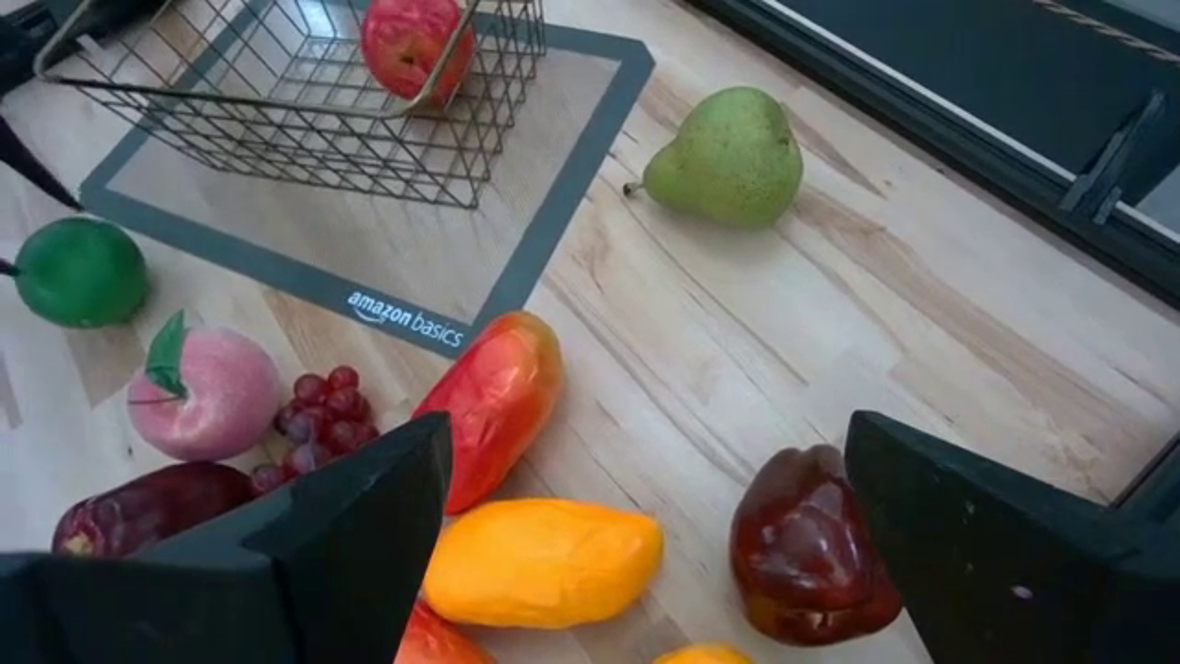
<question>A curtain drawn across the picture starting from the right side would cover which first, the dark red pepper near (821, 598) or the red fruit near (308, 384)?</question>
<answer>the dark red pepper</answer>
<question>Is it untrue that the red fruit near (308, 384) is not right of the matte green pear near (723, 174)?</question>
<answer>no</answer>
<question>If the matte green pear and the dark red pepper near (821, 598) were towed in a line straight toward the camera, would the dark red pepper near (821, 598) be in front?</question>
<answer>yes</answer>
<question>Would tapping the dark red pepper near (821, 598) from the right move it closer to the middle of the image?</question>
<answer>yes</answer>
